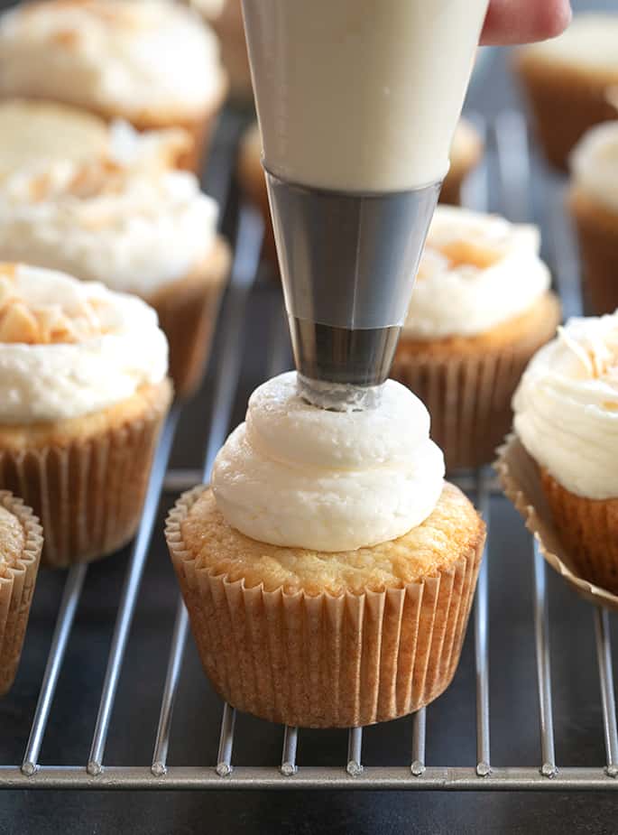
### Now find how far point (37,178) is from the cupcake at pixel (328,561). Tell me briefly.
That's roughly 214 millimetres.

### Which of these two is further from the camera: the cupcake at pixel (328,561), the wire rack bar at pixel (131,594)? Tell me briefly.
The wire rack bar.

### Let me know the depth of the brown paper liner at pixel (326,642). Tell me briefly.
Looks like 428 millimetres.

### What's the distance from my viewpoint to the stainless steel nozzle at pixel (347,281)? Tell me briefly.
The stainless steel nozzle at pixel (347,281) sits about 394 millimetres away.

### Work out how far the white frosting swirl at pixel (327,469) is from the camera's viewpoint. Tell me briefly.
I'd say 426 millimetres.

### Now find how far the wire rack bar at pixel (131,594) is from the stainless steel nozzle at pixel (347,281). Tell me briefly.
About 132 millimetres, straight-line.

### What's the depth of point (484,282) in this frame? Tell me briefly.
The depth is 543 millimetres.

